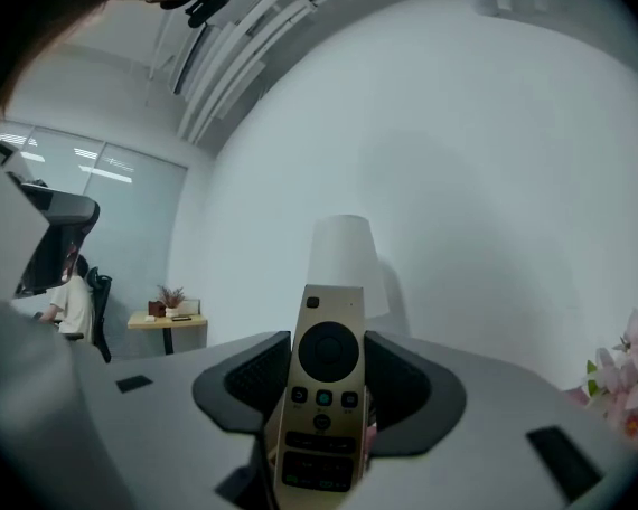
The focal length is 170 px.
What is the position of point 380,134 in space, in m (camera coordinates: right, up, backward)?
(0.175, 0.348, -0.409)

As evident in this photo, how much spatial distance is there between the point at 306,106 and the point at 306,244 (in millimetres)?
708

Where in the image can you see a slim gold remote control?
(320, 437)

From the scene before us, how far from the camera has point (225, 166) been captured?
141.3 cm

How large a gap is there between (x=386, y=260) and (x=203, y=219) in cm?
193.4

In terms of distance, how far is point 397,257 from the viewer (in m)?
0.36

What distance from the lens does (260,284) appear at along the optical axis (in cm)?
70.3

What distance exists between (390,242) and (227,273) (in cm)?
93.2

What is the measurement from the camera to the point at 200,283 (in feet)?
4.50

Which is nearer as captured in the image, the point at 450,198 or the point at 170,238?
the point at 450,198

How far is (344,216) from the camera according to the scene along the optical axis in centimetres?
28.3

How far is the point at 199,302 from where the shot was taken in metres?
1.38

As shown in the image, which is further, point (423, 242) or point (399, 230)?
point (399, 230)

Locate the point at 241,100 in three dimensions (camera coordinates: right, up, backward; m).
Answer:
(-0.909, 1.762, -1.420)

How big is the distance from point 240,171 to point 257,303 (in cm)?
93.9

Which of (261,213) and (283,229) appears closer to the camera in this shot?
(283,229)

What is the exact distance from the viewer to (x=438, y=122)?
300mm

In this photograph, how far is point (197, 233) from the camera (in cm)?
167.8
